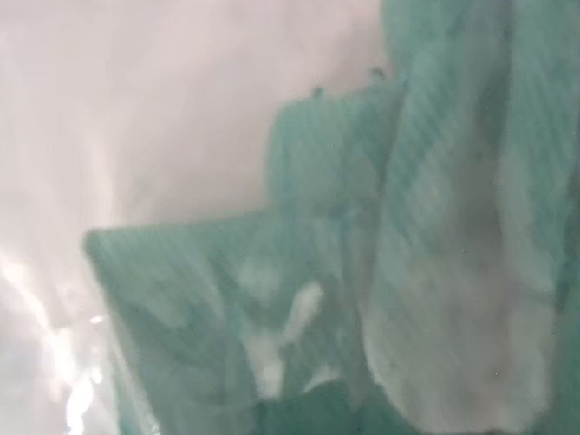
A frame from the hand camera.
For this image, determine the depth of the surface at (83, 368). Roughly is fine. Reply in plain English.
Roughly 92 mm.
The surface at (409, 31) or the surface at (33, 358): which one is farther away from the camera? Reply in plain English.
The surface at (33, 358), by depth.
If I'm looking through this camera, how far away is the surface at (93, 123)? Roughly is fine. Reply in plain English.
Depth: 86 mm.
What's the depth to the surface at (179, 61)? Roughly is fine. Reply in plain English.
Around 83 mm.
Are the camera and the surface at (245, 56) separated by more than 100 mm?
nope
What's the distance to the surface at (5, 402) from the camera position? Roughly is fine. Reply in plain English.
Looks like 96 mm.
